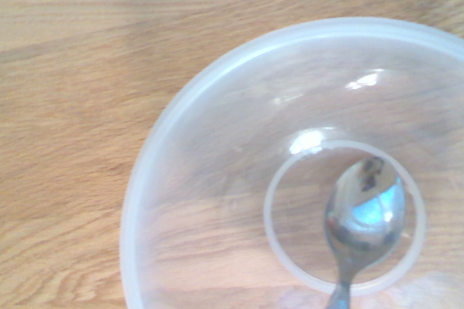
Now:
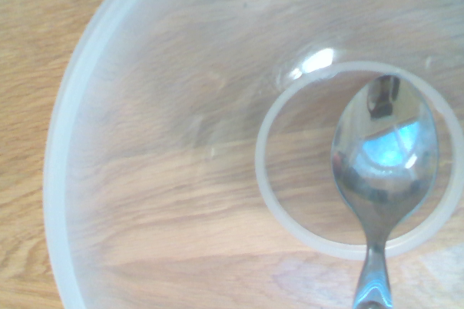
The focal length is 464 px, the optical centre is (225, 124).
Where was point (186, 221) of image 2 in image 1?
[191, 258]
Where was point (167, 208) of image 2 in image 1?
[177, 247]
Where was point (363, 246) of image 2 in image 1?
[331, 282]
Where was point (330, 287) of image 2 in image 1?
out of view
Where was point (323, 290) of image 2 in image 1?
out of view
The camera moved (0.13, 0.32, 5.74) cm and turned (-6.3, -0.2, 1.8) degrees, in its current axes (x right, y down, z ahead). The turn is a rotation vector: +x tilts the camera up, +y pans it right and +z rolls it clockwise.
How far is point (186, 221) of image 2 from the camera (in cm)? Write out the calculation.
Same point in image 1: (191, 258)
Lens distortion: small
Without the rotation = (191, 258) rotated by (6.3, 0.2, -1.8) degrees = (197, 205)
Disparity in y = 205 - 221 = -16 px
Pixels from centre = 205 - 124 = 81 px
Depth = (focal length × move down - pixels from centre × move ahead) / disparity = (464 × 0.32 - 81 × 5.74) / (-16) = (148.48 - 464.94) / (-16) = -316.46 / (-16) = 19.8 cm
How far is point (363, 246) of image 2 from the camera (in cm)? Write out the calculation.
Same point in image 1: (331, 282)
Lens distortion: small
Without the rotation = (331, 282) rotated by (6.3, 0.2, -1.8) degrees = (333, 224)
Disparity in x = 333 - 363 = -30 px
Pixels from centre = 333 - 225 = 108 px
Depth = (focal length × move right - pixels from centre × move ahead) / disparity = (464 × 0.13 - 108 × 5.74) / (-30) = (60.32 - 619.92) / (-30) = -559.6 / (-30) = 18.7 cm
